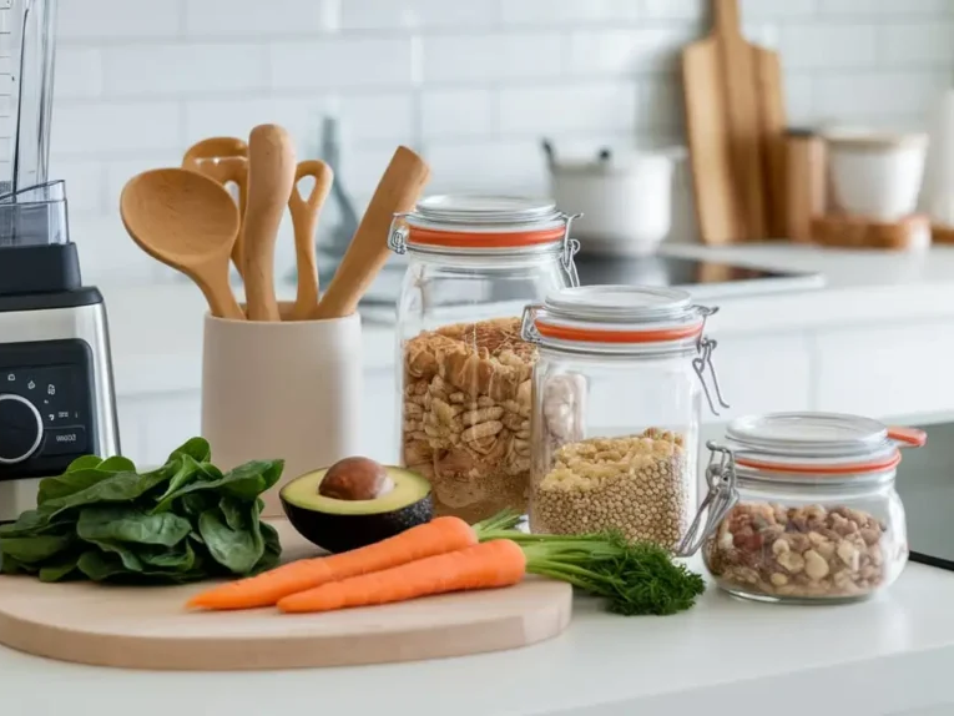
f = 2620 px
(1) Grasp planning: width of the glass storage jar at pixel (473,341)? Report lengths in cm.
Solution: about 8.8 cm
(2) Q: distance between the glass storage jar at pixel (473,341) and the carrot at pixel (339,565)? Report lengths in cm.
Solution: about 23.7 cm
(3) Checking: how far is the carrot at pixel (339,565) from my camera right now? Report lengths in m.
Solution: about 1.521 m
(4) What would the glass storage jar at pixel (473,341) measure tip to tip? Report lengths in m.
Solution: about 0.208 m
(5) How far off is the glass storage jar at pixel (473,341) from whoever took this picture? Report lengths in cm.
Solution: about 169.6 cm
